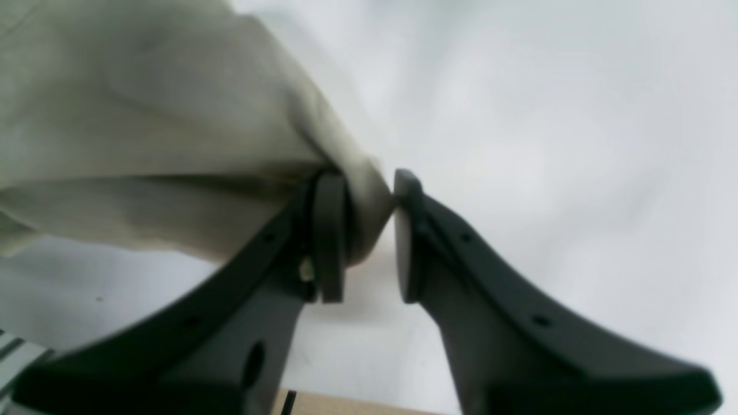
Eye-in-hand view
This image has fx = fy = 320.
What's the camera's distance to pixel 630,312, in m? Tell me briefly.

It's roughly 0.146 m from the lens.

What's the camera's distance to pixel 534,40, in m? Tell me briefly.

It's roughly 0.115 m from the lens.

What's the camera's distance to pixel 620,61, in m? Tell me briefly.

It's roughly 0.117 m from the lens.

